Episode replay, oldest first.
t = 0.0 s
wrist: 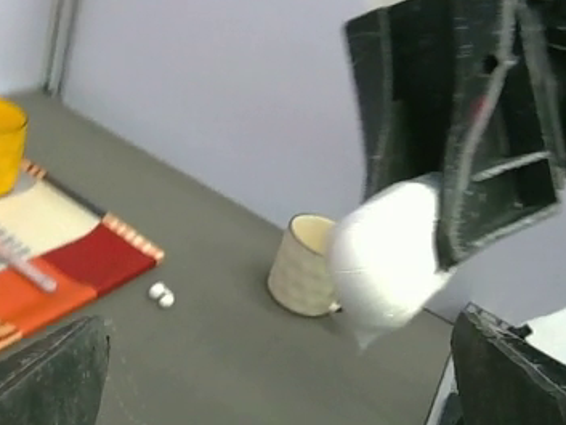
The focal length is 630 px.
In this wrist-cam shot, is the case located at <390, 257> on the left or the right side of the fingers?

right

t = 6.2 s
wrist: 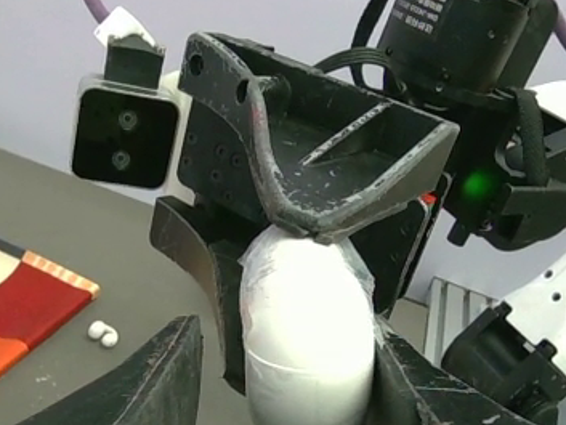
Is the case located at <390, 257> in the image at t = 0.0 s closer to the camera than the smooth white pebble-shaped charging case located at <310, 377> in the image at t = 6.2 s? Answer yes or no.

no

